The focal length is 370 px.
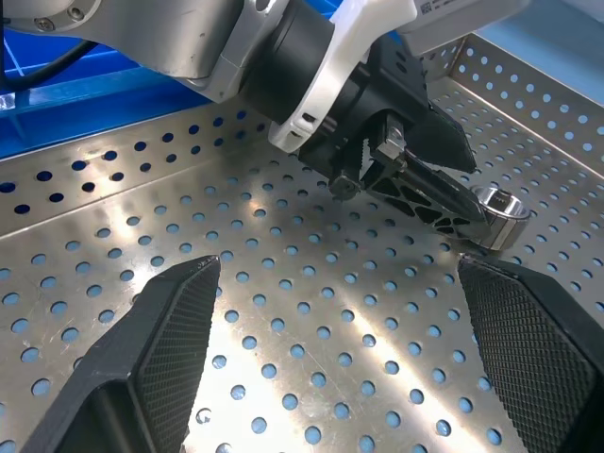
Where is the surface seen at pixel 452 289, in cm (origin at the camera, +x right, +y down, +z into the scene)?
(8.6, 3.4, 20.6)

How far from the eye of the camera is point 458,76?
1.118ft

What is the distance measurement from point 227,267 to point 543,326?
14.8 centimetres

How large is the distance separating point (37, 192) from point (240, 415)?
5.79 inches

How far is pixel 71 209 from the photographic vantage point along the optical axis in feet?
0.655

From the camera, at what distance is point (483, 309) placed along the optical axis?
3.52 inches

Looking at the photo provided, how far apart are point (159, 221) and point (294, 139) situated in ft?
0.304

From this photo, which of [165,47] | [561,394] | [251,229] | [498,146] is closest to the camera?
[561,394]

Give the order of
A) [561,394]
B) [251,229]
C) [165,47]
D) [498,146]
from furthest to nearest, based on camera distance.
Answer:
1. [498,146]
2. [251,229]
3. [165,47]
4. [561,394]

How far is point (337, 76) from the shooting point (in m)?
0.137

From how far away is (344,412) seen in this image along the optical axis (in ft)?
0.524

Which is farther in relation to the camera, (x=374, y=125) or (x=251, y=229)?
(x=251, y=229)

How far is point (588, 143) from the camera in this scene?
28.5cm

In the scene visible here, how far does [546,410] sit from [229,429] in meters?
0.117

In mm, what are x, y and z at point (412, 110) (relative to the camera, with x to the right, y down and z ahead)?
(48, -48, 154)

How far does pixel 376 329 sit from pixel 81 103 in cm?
18.4

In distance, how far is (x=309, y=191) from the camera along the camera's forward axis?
0.233 metres

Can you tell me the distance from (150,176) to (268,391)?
0.135 meters

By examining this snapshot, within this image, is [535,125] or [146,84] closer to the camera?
[146,84]

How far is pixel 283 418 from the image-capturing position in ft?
0.501

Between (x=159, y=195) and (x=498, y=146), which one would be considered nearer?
(x=159, y=195)

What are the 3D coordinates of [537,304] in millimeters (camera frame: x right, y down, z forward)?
(46, 15, 70)

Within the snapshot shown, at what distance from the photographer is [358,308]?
0.622 feet
